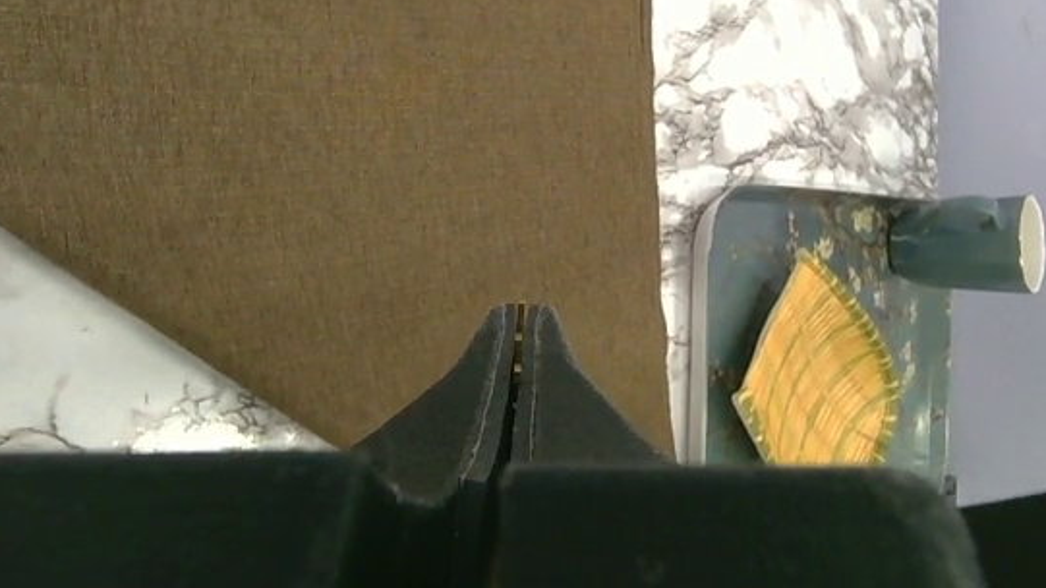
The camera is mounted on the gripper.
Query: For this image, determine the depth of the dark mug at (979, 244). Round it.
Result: around 62 cm
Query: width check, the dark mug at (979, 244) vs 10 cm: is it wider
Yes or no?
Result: no
